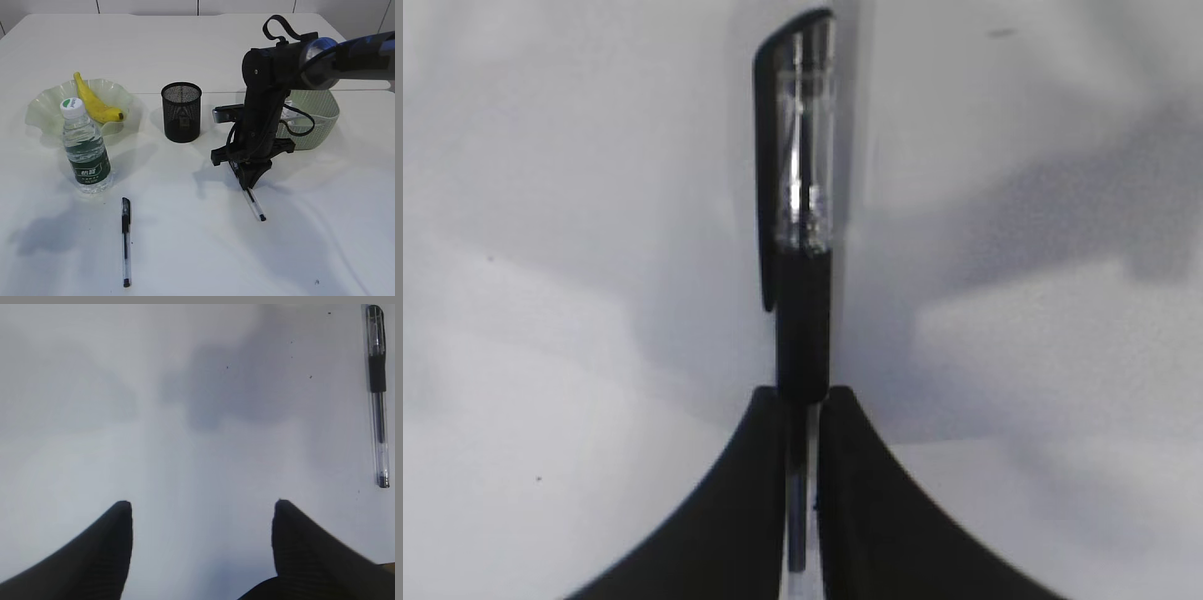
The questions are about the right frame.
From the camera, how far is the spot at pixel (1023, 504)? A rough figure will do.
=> 13 cm
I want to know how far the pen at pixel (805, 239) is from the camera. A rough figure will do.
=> 10 cm
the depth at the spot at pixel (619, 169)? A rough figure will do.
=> 11 cm
